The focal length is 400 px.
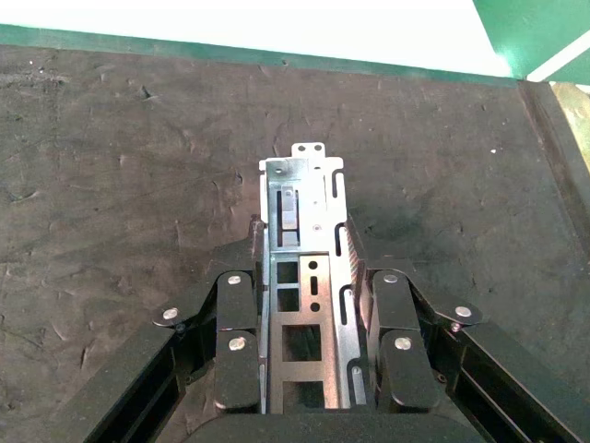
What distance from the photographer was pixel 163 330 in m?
0.098

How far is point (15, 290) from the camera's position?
0.423 ft

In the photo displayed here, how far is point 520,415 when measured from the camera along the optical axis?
8.6cm

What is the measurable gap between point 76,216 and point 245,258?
0.221 feet

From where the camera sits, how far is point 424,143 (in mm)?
234

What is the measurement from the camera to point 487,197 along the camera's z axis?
9.38 inches

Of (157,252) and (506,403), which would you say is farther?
(157,252)

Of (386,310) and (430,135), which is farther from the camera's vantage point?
(430,135)

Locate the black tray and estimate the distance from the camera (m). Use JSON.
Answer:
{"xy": [73, 185], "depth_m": 0.149}

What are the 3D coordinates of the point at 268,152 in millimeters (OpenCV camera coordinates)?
(-13, -32, 190)

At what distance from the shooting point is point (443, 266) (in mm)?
206

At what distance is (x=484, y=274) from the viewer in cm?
21.5

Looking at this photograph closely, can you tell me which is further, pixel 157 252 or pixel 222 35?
pixel 222 35

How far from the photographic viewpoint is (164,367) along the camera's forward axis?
0.094 m

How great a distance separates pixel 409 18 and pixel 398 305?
43.0cm

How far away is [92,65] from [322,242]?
0.125 m

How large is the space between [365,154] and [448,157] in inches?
2.30

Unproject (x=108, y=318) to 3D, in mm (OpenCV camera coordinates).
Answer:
(-65, 34, 137)
